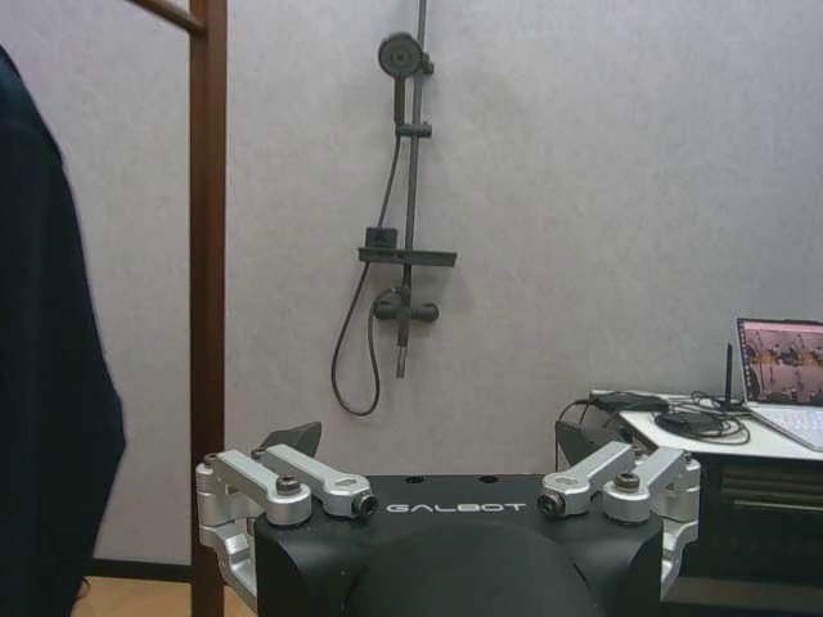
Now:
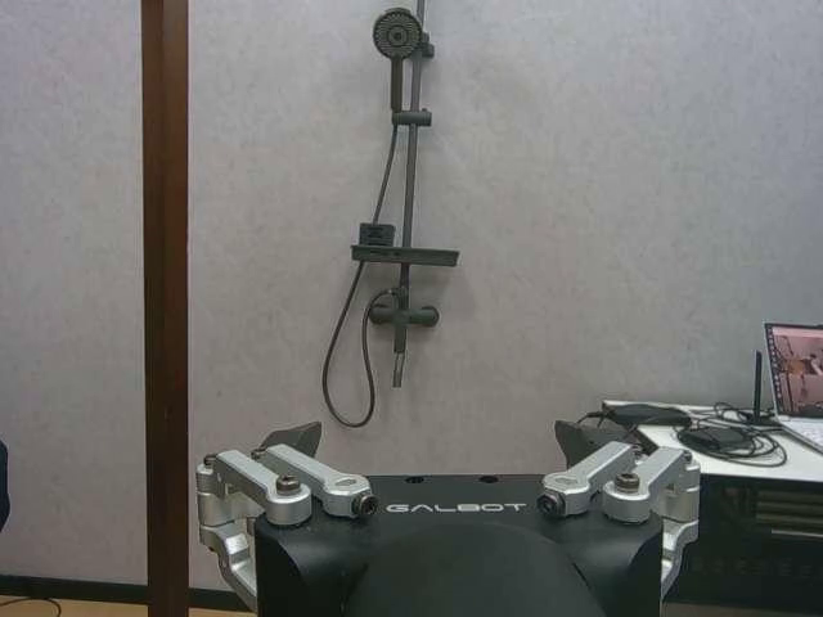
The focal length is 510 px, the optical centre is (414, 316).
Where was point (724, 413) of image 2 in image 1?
[700, 400]
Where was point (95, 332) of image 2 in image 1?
[121, 328]
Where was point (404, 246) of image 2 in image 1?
[406, 248]
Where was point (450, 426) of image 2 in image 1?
[450, 414]
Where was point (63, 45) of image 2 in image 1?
[92, 64]
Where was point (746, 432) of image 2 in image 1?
[717, 416]
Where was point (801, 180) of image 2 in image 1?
[772, 187]
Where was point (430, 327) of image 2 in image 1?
[430, 322]
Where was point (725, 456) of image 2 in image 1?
[695, 436]
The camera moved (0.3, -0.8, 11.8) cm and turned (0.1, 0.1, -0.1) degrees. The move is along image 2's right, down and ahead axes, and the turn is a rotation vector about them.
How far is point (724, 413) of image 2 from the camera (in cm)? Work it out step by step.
Same point in image 1: (700, 400)
Lens distortion: small
With the camera's turn undone = (700, 400) rotated by (-0.1, -0.1, 0.1) degrees = (699, 401)
Shift in x = 699 - 724 = -25 px
Pixels from centre = 699 - 414 = 285 px
Depth = (focal length * move right - pixels from centre * move ahead) / shift = (510 * 0.3 - 285 * 11.8) / (-25) = (153 - 3363) / (-25) = -3210 / (-25) = 128.4 cm
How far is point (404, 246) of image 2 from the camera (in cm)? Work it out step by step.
Same point in image 1: (406, 248)
Lens distortion: small
With the camera's turn undone = (406, 248) rotated by (-0.1, -0.1, 0.1) degrees = (405, 249)
Shift in y = 249 - 246 = 3 px, too small to triangulate
Depth by eye ~ 136.7 cm
